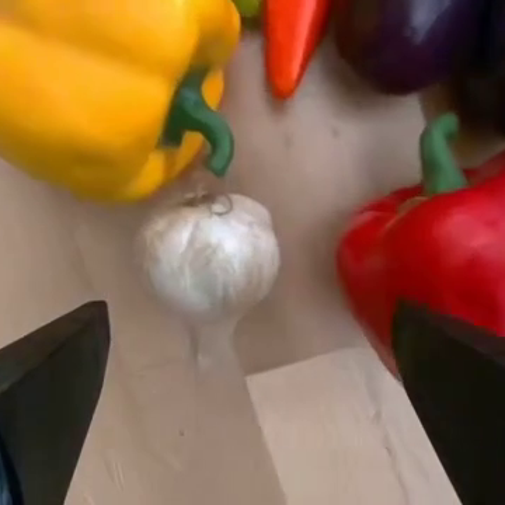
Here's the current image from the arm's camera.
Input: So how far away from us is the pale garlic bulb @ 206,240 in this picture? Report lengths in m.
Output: 0.142 m.
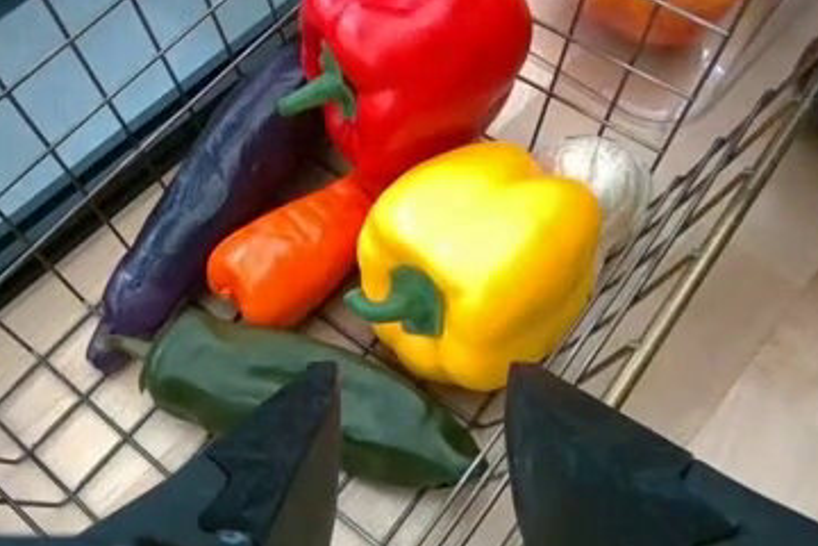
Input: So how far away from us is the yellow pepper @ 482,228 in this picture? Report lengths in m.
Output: 0.232 m.
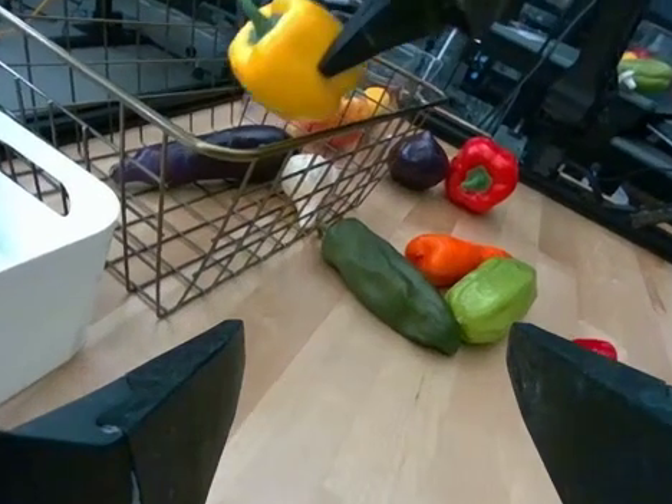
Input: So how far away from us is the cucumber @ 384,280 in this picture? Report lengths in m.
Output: 0.328 m.
